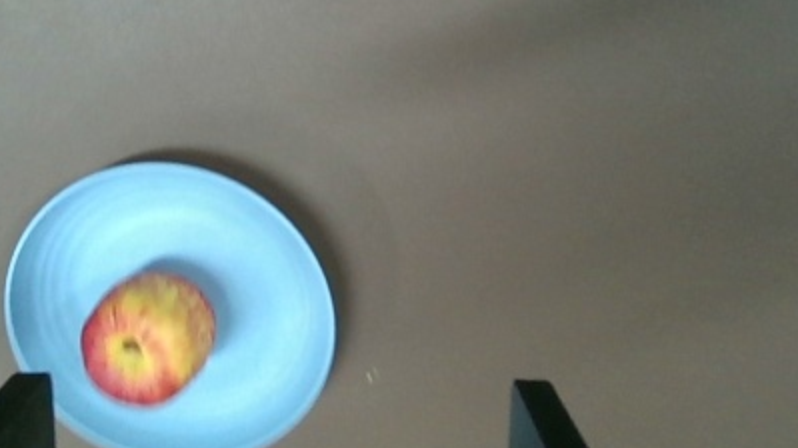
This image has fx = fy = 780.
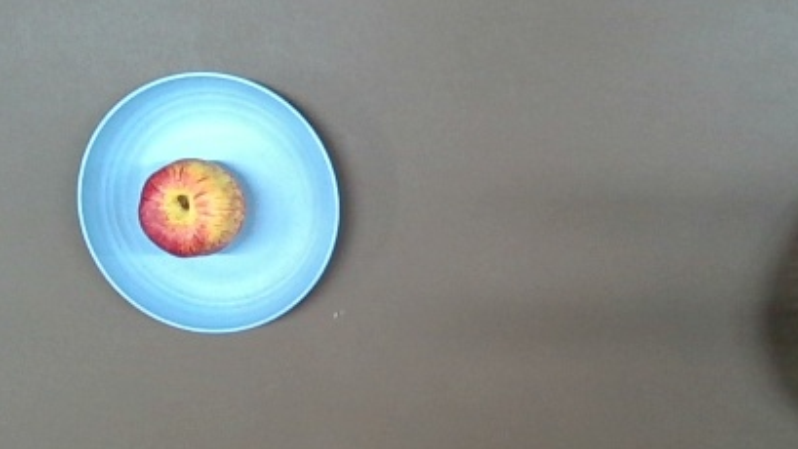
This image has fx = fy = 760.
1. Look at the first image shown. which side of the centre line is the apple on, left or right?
left
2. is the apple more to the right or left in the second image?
left
